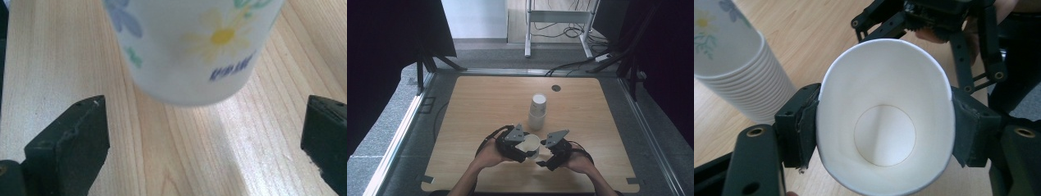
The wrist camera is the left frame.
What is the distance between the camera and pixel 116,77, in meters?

Around 0.178 meters

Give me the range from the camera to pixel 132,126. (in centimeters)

Around 16.2 centimeters

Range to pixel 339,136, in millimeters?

Around 74 millimeters

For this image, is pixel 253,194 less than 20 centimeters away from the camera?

Yes

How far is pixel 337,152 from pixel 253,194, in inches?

Around 3.0 inches

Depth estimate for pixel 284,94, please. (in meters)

Around 0.166 meters

